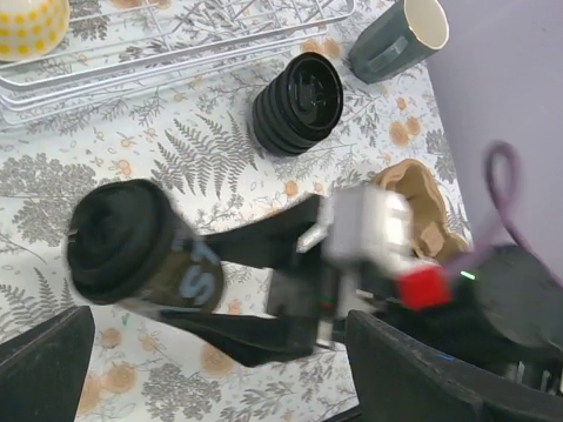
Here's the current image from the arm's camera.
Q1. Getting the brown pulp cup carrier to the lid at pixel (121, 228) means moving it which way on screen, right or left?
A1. left

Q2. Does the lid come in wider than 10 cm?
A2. No.

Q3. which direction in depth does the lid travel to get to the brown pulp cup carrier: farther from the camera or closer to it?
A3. farther

